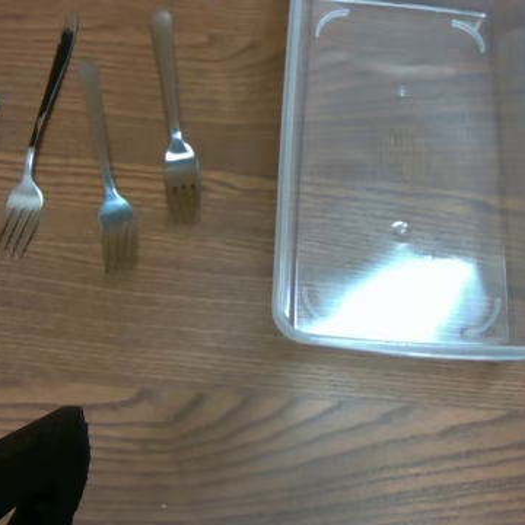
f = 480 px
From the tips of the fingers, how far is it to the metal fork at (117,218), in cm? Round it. 29 centimetres
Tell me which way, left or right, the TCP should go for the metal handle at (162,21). left
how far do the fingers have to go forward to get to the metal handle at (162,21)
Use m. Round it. 0.36 metres
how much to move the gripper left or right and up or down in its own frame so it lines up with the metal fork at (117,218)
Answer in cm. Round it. left: 15 centimetres, then down: 5 centimetres
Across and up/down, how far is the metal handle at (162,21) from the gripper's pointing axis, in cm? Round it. left: 13 centimetres, then up: 8 centimetres
